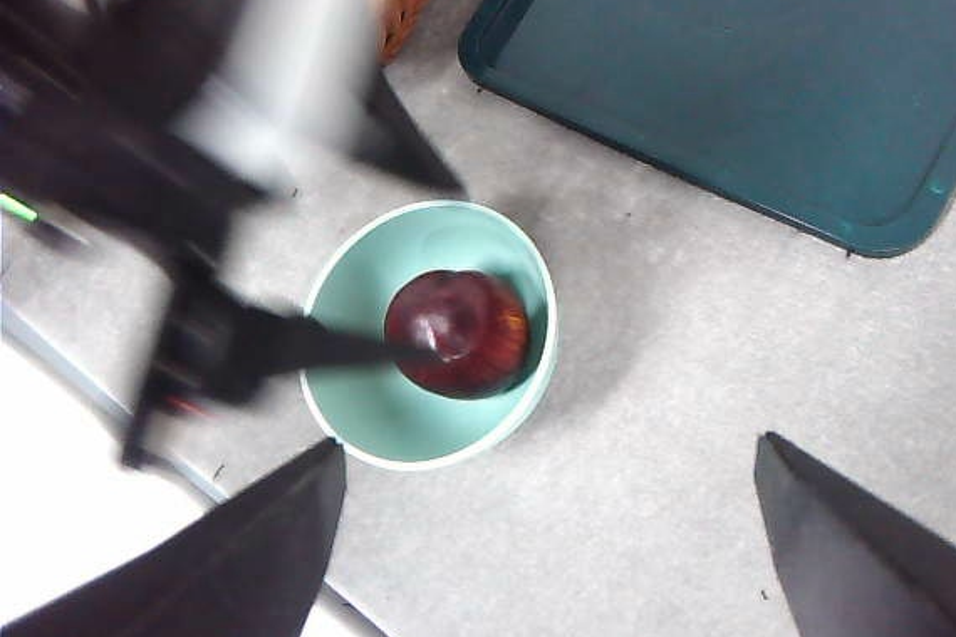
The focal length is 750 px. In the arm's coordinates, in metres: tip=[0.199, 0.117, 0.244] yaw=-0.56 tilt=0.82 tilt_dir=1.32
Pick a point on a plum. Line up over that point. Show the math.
Plum: at (457, 332)
Going straight down, the gripper lands at: (713, 546)
Error right in the image ≈ -0.092 m
Error up in the image ≈ 0.081 m
Image right, in the arm's axes = (cos(yaw), sin(yaw)) = (cos(-0.56), sin(-0.56)) = (0.847, -0.531)
Image up, in the arm's axes = (-sin(yaw), cos(yaw)) = (0.531, 0.847)
Move = error right × image right + error up × image up = -0.092 × (0.847, -0.531) + 0.081 × (0.531, 0.847) = (-0.035, 0.117) m
Goal = tip + move = (0.199, 0.117) + (-0.035, 0.117) = (0.164, 0.234) m
Length of the move = √((-0.035)² + 0.117²) = 0.122 m
Lined up already (within 0.02 m)? 0.122 ≥ 0.02, so no
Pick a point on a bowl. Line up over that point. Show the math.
Bowl: at (361, 440)
Going straight down, the gripper lands at: (713, 546)
Error right in the image ≈ -0.148 m
Error up in the image ≈ 0.043 m
Image right, in the arm's axes = (cos(yaw), sin(yaw)) = (cos(-0.56), sin(-0.56)) = (0.847, -0.531)
Image up, in the arm's axes = (-sin(yaw), cos(yaw)) = (0.531, 0.847)
Move = error right × image right + error up × image up = -0.148 × (0.847, -0.531) + 0.043 × (0.531, 0.847) = (-0.103, 0.115) m
Goal = tip + move = (0.199, 0.117) + (-0.103, 0.115) = (0.096, 0.232) m
Length of the move = √((-0.103)² + 0.115²) = 0.154 m
Lined up already (within 0.02 m)? 0.154 ≥ 0.02, so no
